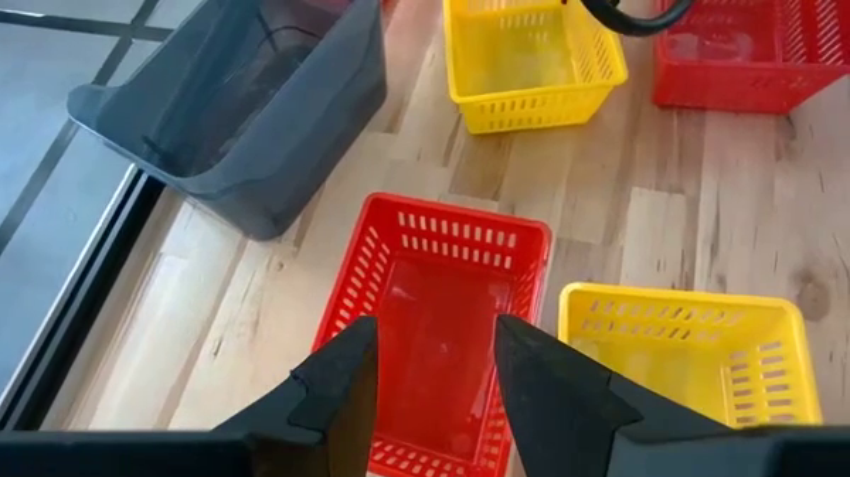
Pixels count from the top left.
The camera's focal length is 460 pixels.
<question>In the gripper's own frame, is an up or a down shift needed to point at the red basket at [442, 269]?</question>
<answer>down</answer>
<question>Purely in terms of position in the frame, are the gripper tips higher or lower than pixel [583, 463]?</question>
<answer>higher</answer>
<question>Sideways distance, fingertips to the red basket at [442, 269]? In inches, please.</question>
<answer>right 0.7in</answer>
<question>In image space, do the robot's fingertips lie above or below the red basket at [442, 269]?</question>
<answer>below</answer>
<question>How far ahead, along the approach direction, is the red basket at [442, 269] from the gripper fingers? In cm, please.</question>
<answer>~20.1cm</answer>
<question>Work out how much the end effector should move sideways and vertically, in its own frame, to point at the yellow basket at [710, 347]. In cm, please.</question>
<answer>right 17.3cm, then down 8.5cm</answer>
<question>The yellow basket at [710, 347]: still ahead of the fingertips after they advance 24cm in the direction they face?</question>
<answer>nope</answer>
